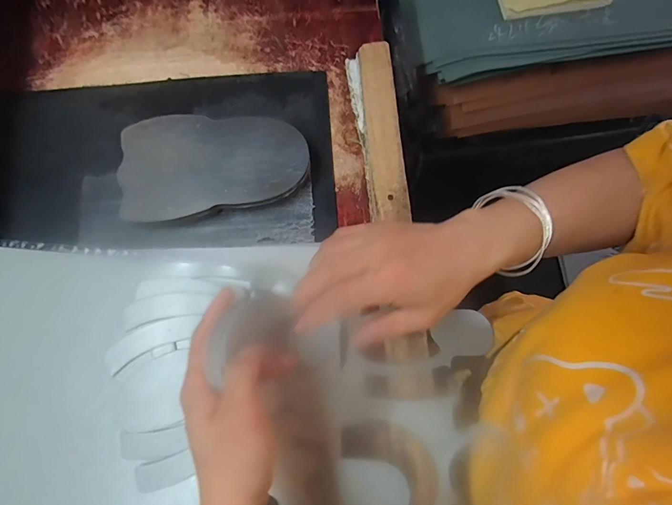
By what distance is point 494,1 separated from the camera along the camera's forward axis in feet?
2.469

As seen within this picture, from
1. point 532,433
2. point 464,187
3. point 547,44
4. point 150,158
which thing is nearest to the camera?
point 532,433

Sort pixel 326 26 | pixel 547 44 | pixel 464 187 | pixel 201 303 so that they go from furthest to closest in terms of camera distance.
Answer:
1. pixel 464 187
2. pixel 547 44
3. pixel 326 26
4. pixel 201 303

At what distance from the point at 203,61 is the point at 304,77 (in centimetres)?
12.2

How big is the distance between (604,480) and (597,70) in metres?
0.855

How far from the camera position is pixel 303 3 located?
0.467 m

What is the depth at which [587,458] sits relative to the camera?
0.654 ft

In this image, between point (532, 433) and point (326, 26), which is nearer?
point (532, 433)

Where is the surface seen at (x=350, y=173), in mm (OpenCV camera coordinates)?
(15, -86, 415)

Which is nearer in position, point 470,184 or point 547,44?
point 547,44

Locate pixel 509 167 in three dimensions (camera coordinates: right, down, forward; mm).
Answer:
(492, -241, 1085)

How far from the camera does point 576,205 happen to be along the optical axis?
11.91 inches

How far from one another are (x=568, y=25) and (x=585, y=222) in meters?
0.652

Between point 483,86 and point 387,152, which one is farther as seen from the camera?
point 483,86

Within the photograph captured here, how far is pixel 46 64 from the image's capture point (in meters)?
0.449

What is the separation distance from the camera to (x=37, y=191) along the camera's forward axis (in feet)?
1.295

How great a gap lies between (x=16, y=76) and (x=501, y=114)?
0.819 meters

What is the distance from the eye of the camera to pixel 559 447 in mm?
213

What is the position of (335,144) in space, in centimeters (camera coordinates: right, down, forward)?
(0.0, -11.8, 42.1)

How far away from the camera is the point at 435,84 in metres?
0.766

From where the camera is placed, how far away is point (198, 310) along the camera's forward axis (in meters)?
0.323

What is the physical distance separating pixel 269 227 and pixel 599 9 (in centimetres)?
81.0

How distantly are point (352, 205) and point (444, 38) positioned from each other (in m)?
0.576
